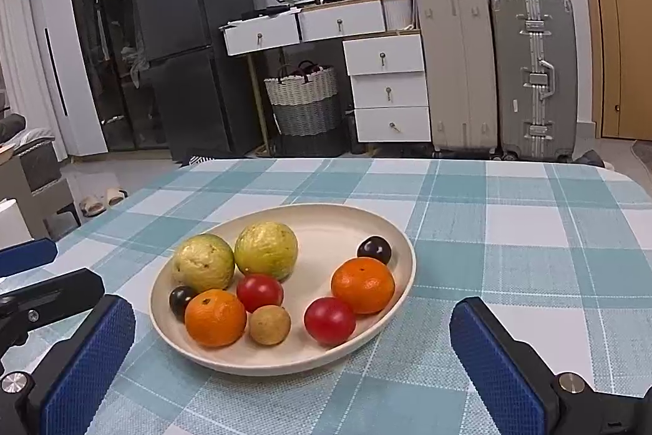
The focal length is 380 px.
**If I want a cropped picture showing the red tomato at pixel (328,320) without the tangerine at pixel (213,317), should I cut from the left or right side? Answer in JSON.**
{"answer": "left"}

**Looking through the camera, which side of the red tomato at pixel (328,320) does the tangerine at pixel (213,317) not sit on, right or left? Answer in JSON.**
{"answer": "right"}

